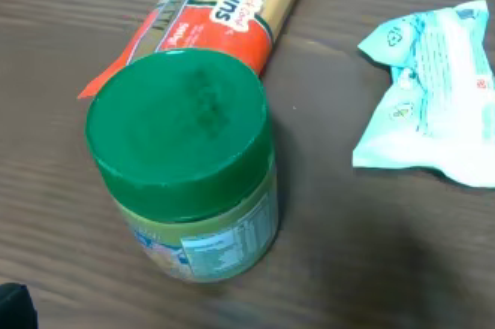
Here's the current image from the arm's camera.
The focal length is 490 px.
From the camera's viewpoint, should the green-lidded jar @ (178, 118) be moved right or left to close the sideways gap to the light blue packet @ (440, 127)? Right
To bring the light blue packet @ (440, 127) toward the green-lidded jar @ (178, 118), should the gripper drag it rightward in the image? No
